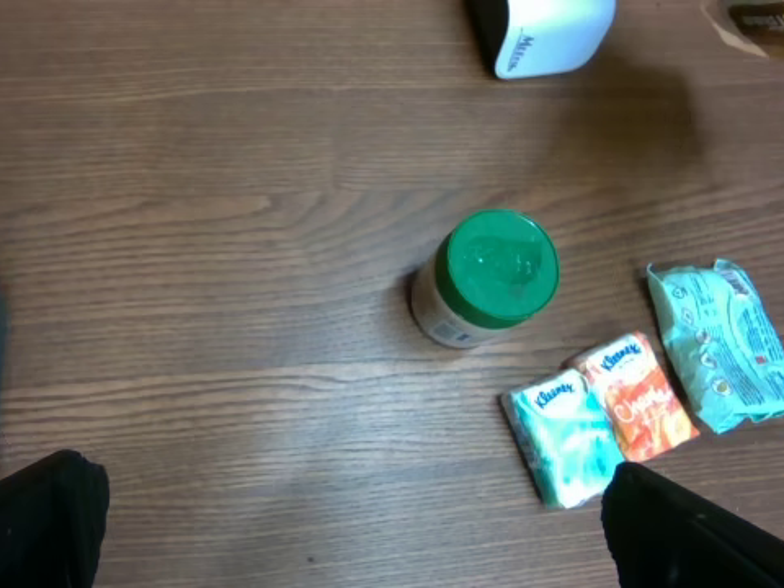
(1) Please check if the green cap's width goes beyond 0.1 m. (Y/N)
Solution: N.
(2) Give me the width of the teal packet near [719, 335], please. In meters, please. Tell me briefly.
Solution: The span of the teal packet near [719, 335] from edge to edge is 0.075 m.
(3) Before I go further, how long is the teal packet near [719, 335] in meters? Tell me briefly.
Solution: At its longest, the teal packet near [719, 335] measures roughly 0.111 m.
